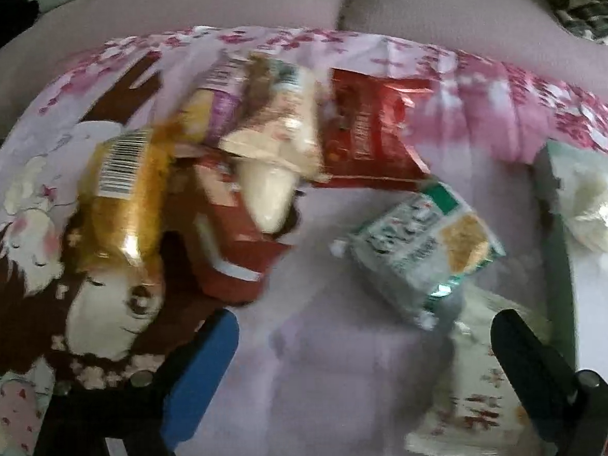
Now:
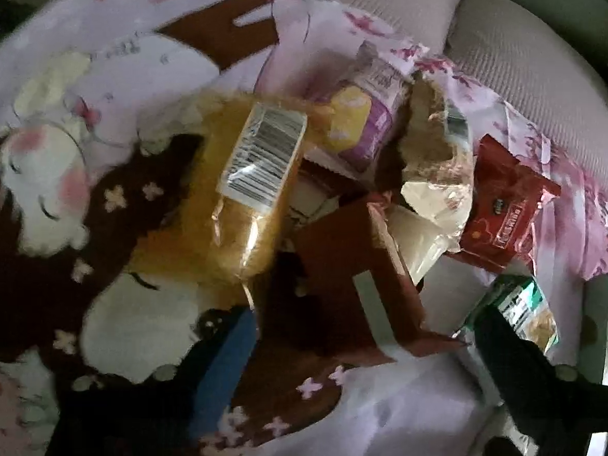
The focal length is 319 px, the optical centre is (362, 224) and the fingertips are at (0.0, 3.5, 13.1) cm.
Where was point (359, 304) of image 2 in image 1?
[200, 241]
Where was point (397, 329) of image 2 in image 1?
[220, 248]
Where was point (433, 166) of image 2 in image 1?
[255, 115]
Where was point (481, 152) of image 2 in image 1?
[335, 87]
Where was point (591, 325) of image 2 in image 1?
[546, 208]
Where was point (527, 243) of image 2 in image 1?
[396, 145]
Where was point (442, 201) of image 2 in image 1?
[271, 139]
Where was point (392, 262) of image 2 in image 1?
[209, 198]
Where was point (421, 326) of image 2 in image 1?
[239, 239]
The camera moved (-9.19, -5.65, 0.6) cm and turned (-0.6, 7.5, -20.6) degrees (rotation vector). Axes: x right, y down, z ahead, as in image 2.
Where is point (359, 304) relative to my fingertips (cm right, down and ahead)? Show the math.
In image 1: (200, 241)
Lens distortion: too large to triangulate
Estimated depth ~ 12.3 cm
Right of the camera = (x - centre x) * depth / focal length = (359 - 362) * 12.3 / 319 = -0.1 cm
Down from the camera = (y - centre y) * depth / focal length = (304 - 224) * 12.3 / 319 = 3.1 cm
Offset = (right, down, depth) - fingertips = (-0.1, 3.1, 12.3) - (0.0, 3.5, 13.1) = (-0.1, -0.4, -0.8) cm
Would the fingertips close on that exact spot? yes
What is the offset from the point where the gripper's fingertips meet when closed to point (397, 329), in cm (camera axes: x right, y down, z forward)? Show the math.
In image 1: (220, 248)
Lens distortion: small
With the camera's turn undone = (220, 248) rotated by (0.6, -7.5, 20.6) degrees = (169, 183)
Disparity in x = 169 - 397 = -228 px
Pixels from centre = 169 - 362 = -193 px
Depth = (focal length * move right - pixels from centre * move ahead) / disparity = (319 * (-9.19) - (-193) * 0.6) / (-228) = (-2931.61 - (-115.8)) / (-228) = -2815.81 / (-228) = 12.4 cm
Right of the camera ~ 1.4 cm
Down from the camera ~ 4.2 cm
Offset = (right, down, depth) - fingertips = (1.4, 4.2, 12.4) - (0.0, 3.5, 13.1) = (1.4, 0.7, -0.7) cm
Would the fingertips close on that exact spot? yes
